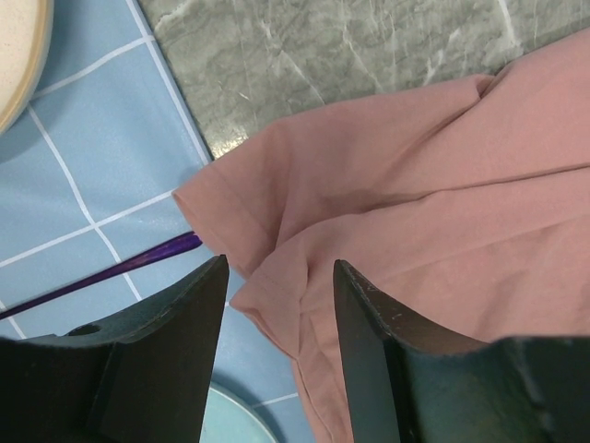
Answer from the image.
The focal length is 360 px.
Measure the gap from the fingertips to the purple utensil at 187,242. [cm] 10.2
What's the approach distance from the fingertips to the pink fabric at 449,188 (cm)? 8.7
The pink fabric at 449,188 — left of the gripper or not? No
